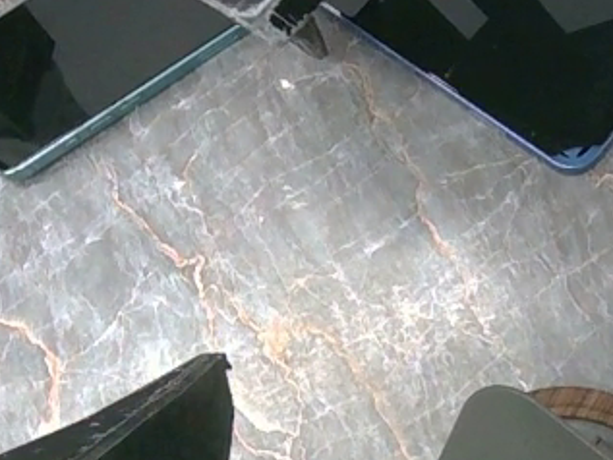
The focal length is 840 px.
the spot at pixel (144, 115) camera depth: 36.9 cm
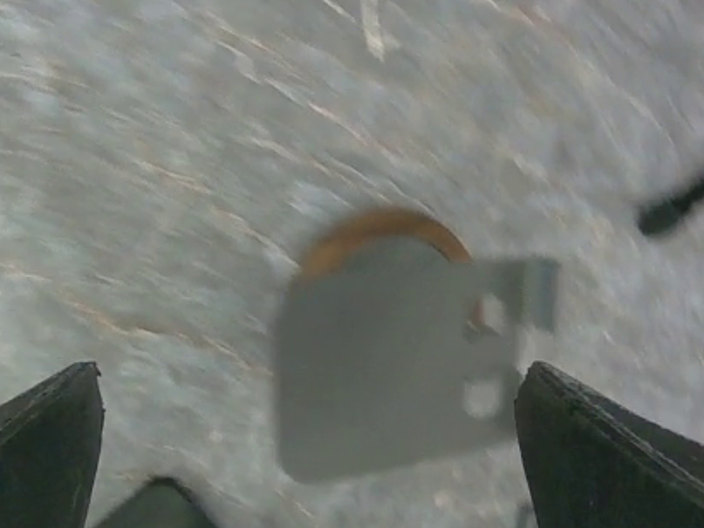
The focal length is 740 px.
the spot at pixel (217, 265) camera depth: 29.6 cm
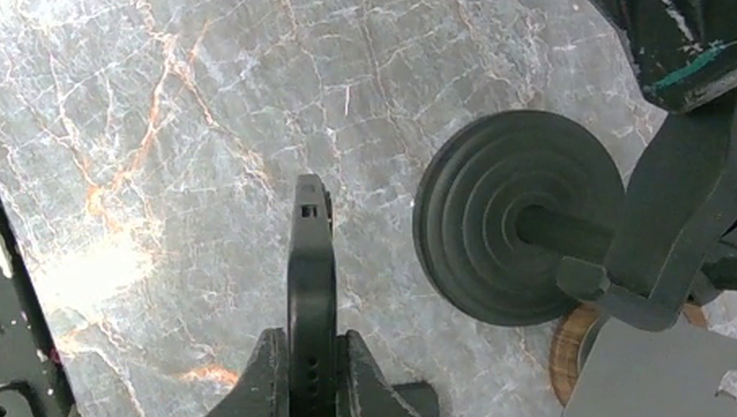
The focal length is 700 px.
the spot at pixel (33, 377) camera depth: 33.5 cm
